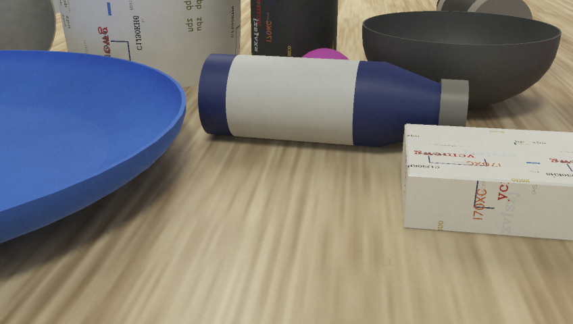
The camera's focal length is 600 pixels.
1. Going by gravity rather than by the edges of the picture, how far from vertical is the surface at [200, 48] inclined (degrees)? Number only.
3
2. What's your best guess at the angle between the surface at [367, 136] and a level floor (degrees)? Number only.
59
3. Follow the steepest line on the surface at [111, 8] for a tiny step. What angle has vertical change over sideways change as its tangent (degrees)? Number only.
88
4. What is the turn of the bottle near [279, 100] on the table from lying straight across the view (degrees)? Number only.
12
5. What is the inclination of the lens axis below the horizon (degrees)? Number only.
23
